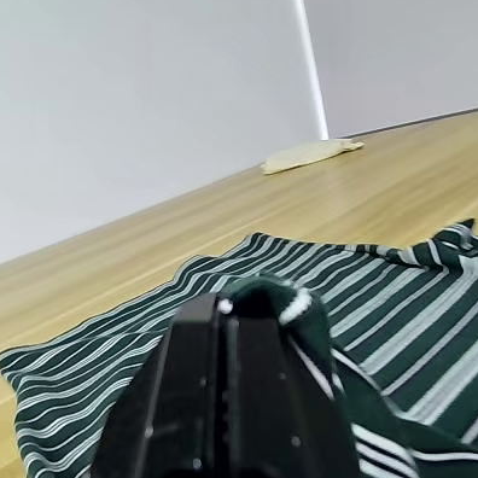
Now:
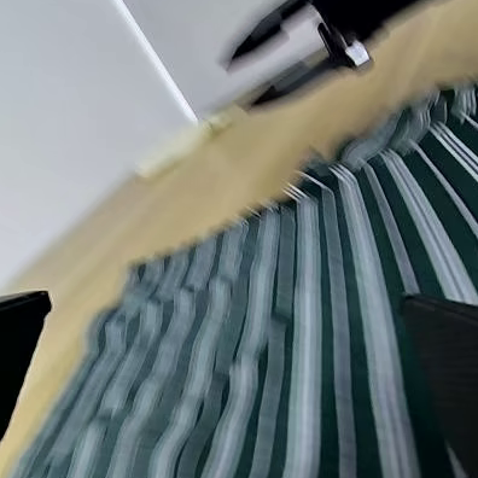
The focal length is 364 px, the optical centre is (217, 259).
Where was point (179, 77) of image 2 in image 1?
[328, 97]
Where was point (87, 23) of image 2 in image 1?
[274, 26]
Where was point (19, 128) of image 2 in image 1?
[189, 89]
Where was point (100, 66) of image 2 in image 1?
[269, 65]
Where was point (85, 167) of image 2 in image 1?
[222, 140]
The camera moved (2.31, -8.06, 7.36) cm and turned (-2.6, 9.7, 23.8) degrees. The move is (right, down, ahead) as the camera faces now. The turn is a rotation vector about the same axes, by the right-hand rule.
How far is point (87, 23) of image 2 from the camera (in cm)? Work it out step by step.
Same point in image 1: (274, 26)
Lens distortion: small
Corrected for the turn = (274, 26) rotated by (2.6, -9.7, -23.8) degrees = (108, 9)
Parallax in x = 108 − 87 = 21 px
Pixels from centre = 108 − 217 = -109 px
Depth = (focal length × move right − pixels from centre × move ahead) / parallax = (364 × 2.31 − (-109) × 7.36) / 21 = (840.84 − (-802.24)) / 21 = 1643.08 / 21 = 78.2 cm
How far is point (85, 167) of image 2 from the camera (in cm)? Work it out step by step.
Same point in image 1: (222, 140)
Lens distortion: small
Corrected for the turn = (222, 140) rotated by (2.6, -9.7, -23.8) degrees = (107, 140)
Parallax in y = 140 − 167 = -27 px
Pixels from centre = 140 − 259 = -119 px
Depth = (focal length × move down − pixels from centre × move ahead) / parallax = (364 × (-8.06) − (-119) × 7.36) / (-27) = (-2933.84 − (-875.84)) / (-27) = -2058 / (-27) = 76.2 cm
